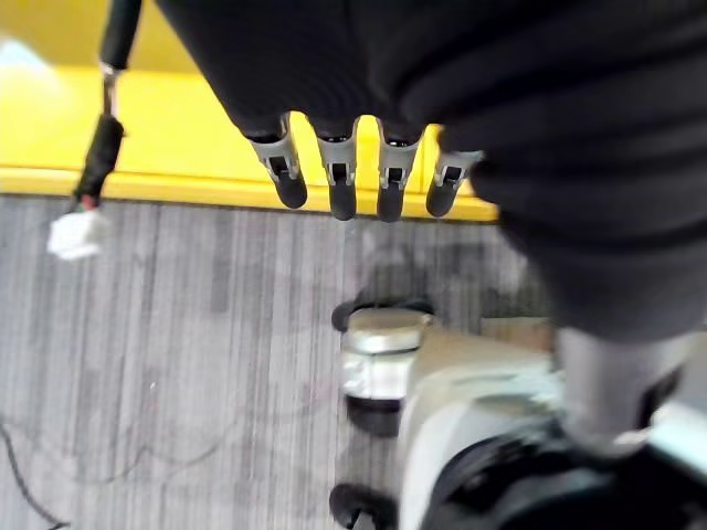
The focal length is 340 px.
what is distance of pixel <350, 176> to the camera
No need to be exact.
~15cm.

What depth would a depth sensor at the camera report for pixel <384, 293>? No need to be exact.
~62cm.

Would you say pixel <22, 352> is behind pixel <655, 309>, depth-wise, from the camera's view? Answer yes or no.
Yes.

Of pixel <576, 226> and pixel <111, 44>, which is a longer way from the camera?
Pixel <111, 44>.

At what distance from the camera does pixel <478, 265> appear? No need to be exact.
~63cm.

